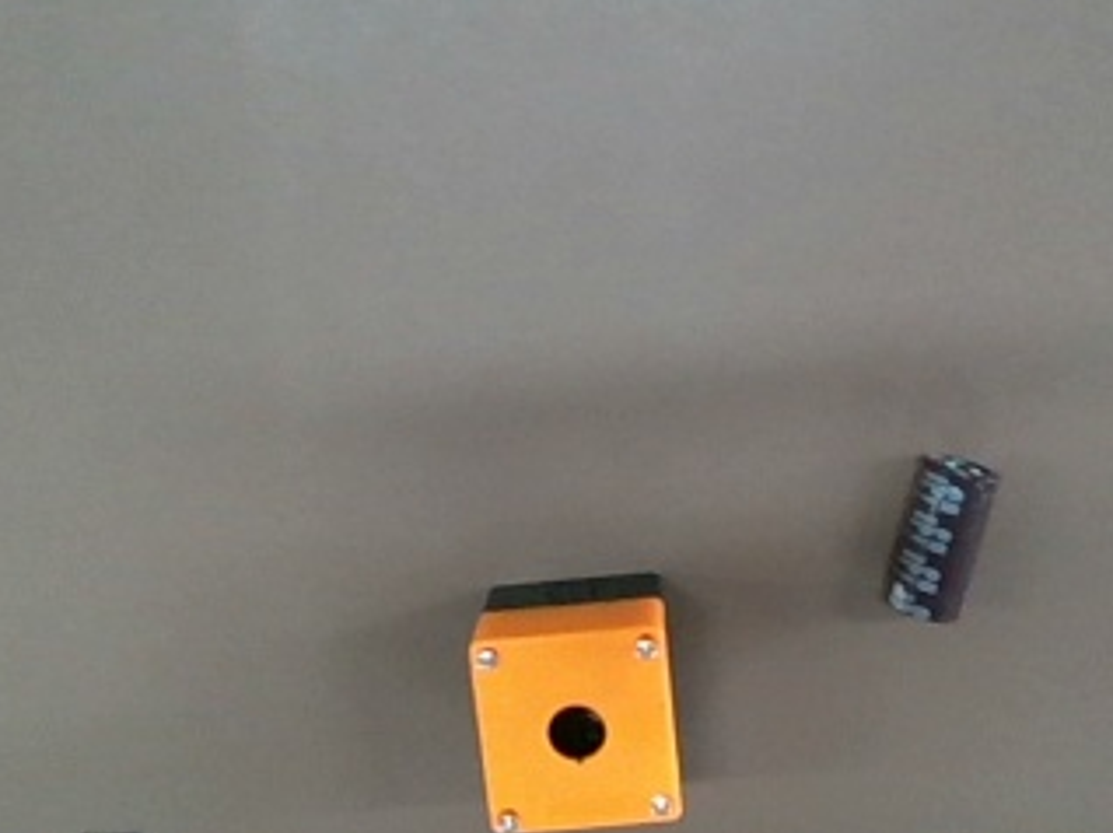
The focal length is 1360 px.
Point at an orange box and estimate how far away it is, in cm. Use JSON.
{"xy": [572, 652], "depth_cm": 49.8}
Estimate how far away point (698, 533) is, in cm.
55.3
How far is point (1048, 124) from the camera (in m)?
0.520
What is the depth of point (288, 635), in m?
0.561
